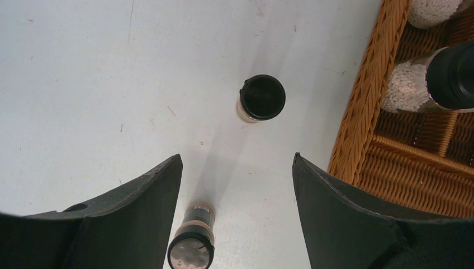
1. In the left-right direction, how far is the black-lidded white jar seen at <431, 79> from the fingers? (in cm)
About 19 cm right, I think.
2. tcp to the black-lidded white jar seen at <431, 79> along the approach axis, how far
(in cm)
Estimated 10 cm.
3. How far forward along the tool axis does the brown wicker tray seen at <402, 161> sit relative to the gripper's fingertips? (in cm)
Estimated 9 cm.
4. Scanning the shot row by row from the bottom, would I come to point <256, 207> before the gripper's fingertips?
Yes.
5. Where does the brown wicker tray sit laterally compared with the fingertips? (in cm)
Just about 22 cm right.
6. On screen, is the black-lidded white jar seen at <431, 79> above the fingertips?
Yes.
